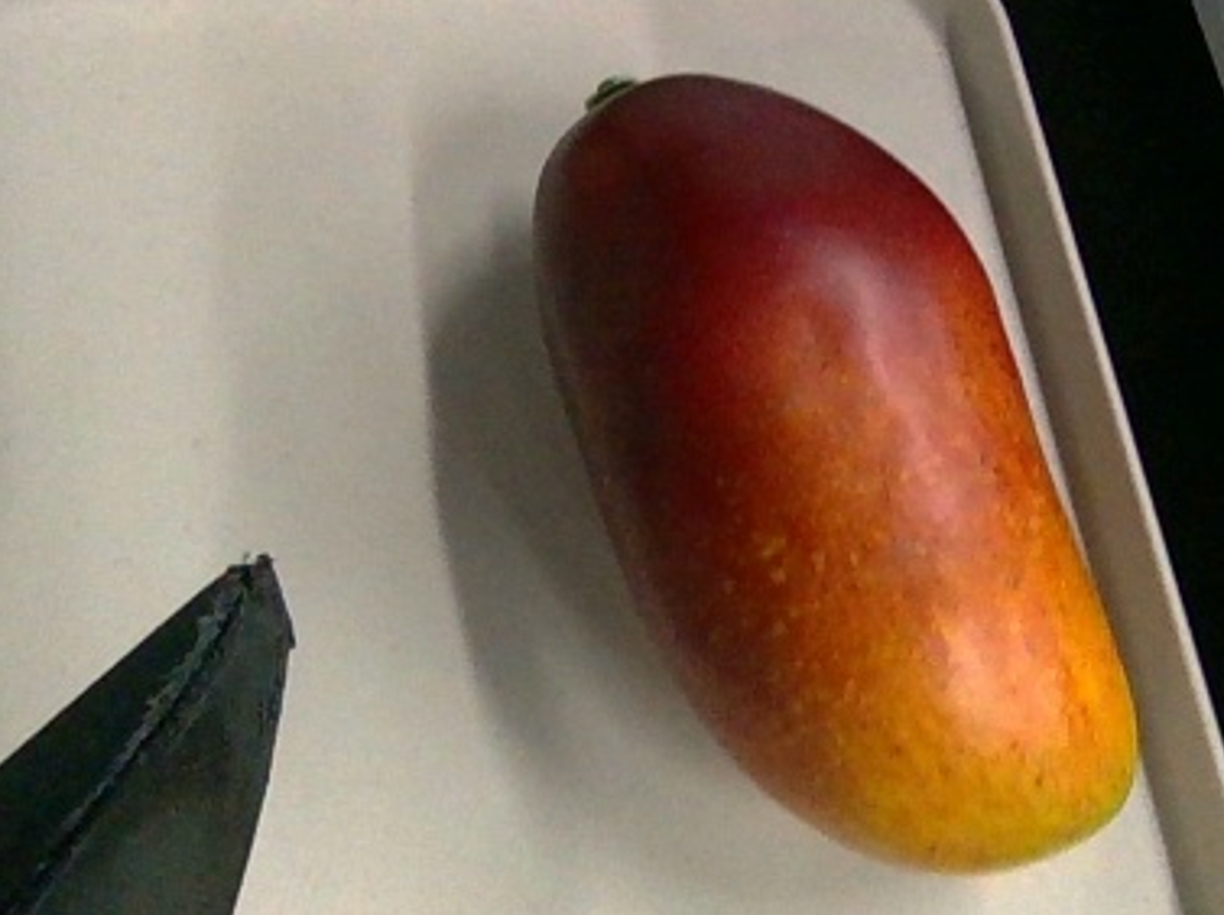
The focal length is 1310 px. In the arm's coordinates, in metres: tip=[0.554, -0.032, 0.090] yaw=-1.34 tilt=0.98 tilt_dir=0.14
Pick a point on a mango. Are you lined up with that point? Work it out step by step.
Mango: at (826, 462)
Spot straight below the gripper: (703, 693)
Error right in the image: about 0.012 m
Error up in the image: about 0.024 m
Image right, in the arm's axes = (cos(yaw), sin(yaw)) = (cos(-1.34), sin(-1.34)) = (0.229, -0.973)
Image up, in the arm's axes = (-sin(yaw), cos(yaw)) = (0.973, 0.229)
Move = error right * image right + error up * image up = 0.012 * (0.229, -0.973) + 0.024 * (0.973, 0.229) = (0.026, -0.006) m
Goal = tip + move = (0.554, -0.032) + (0.026, -0.006) = (0.580, -0.038) m
Length of the move = sqrt(0.026^2 + (-0.006)^2) = 0.027 m
Lined up (within 0.02 m)? 0.027 >= 0.02, so no
